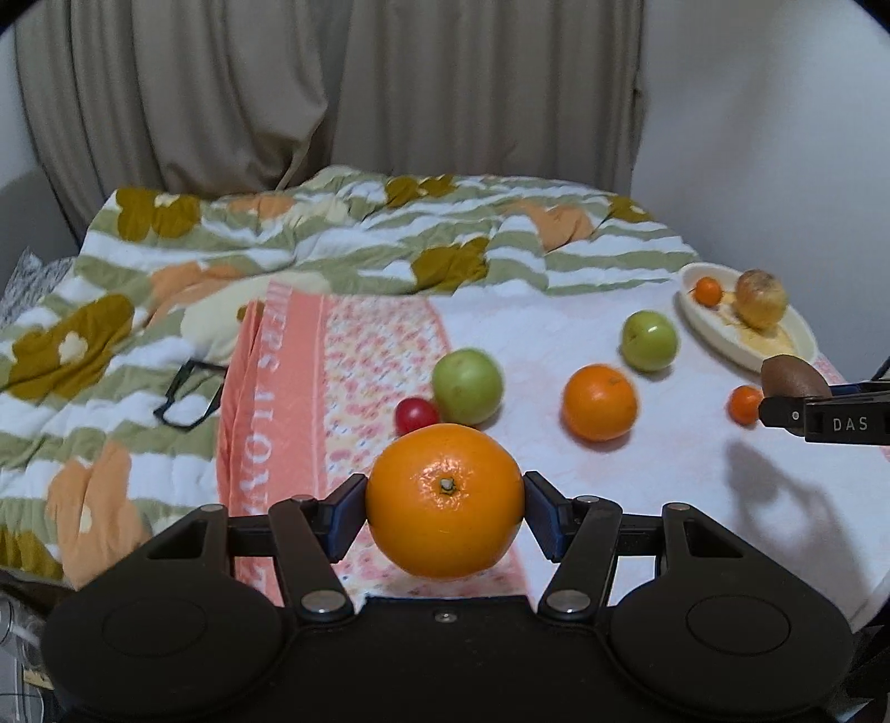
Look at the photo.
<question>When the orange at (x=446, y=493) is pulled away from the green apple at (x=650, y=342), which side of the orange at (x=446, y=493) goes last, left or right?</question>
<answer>right</answer>
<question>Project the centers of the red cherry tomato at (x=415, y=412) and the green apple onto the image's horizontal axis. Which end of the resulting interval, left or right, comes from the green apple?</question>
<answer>right</answer>
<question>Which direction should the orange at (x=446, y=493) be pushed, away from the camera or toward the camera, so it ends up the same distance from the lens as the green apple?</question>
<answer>away from the camera</answer>
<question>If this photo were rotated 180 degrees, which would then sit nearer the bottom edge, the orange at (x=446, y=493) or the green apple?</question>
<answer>the green apple</answer>
